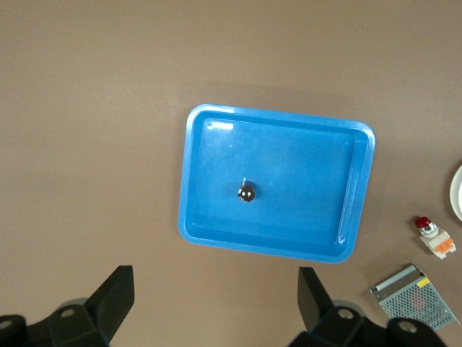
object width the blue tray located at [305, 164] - 0.333 m
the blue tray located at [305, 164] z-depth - 0.528 m
